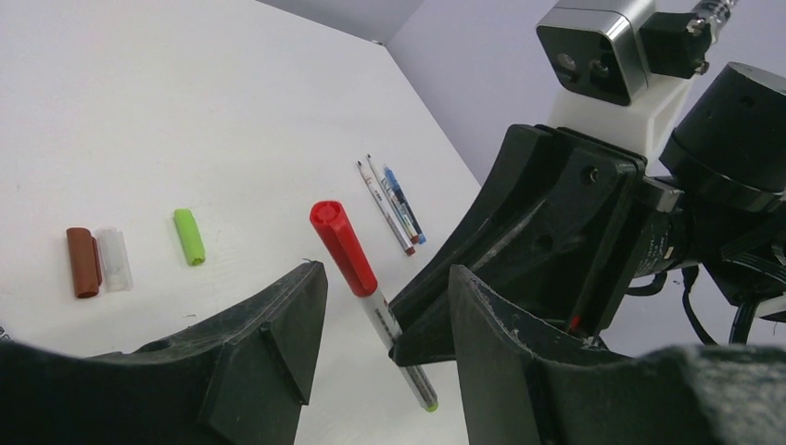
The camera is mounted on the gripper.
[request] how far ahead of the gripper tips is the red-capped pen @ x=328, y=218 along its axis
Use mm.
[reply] I'd say 9 millimeters.
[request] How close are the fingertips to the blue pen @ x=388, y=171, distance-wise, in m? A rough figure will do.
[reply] Roughly 0.40 meters.
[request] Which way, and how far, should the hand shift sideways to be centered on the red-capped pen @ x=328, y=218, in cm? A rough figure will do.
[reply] 2 centimeters to the left.
